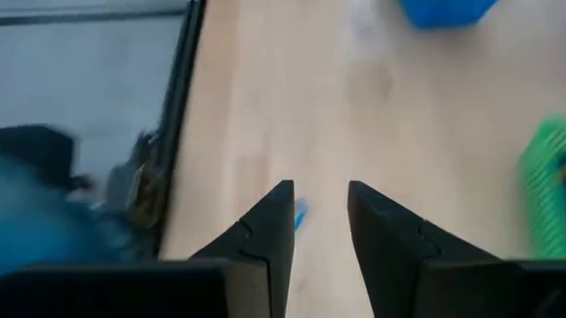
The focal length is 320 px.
[INFO] gap fingertips the green basket at (564, 136): 289 mm
[INFO] the blue basket at (451, 7) position wrt fingertips: right 175 mm; up 72 mm; forward 314 mm
